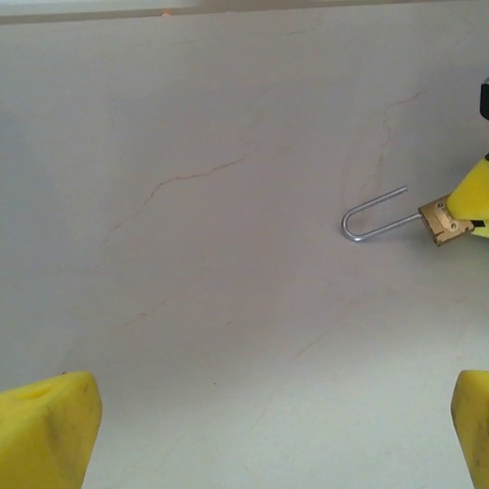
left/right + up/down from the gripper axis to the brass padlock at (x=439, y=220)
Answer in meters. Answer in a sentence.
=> It's 0.112 m right and 0.031 m down in the gripper's frame.
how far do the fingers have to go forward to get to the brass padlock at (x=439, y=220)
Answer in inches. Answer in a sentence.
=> The gripper's remaining advance to be level with the brass padlock at (x=439, y=220) is 7.2 in.
